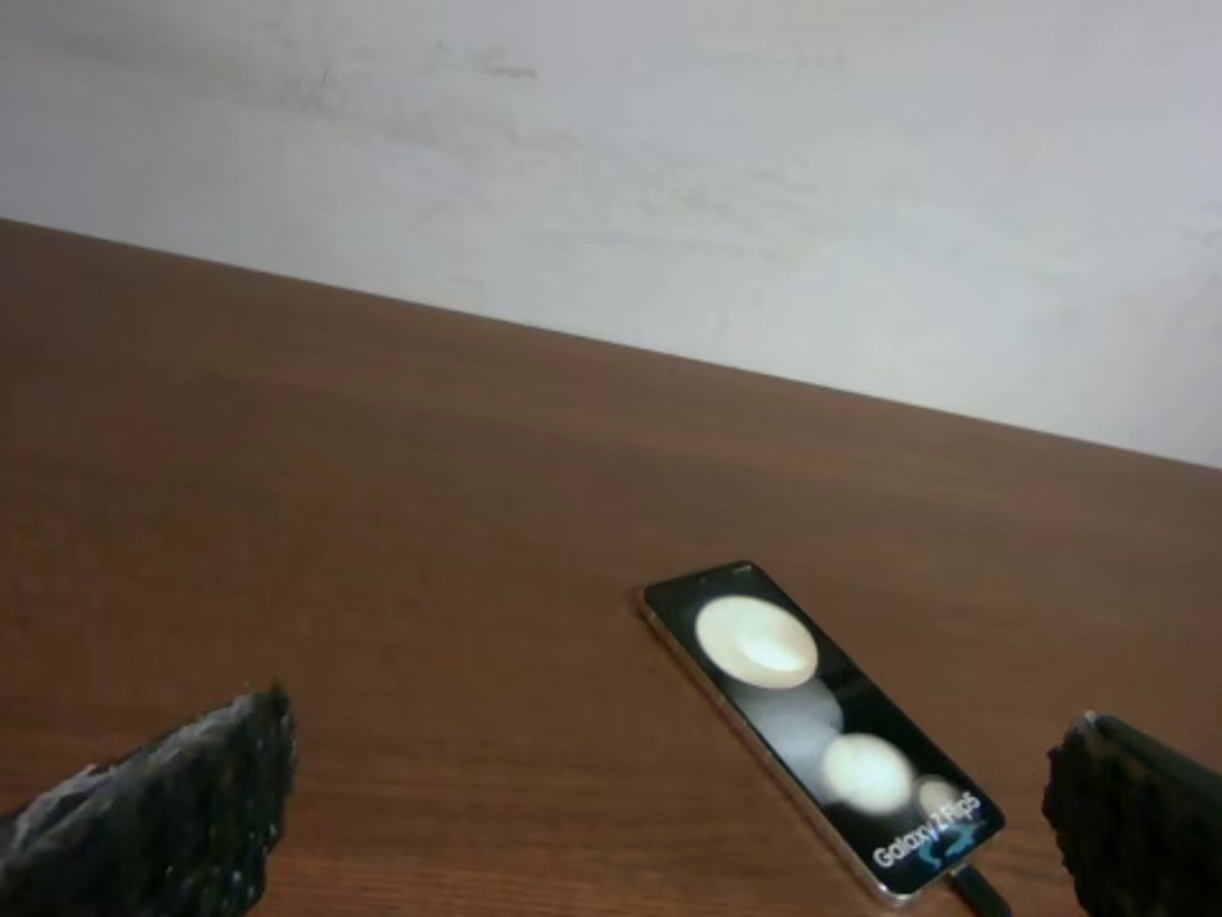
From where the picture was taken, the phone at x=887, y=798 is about 31 centimetres away.
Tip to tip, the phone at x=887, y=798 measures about 16 centimetres.
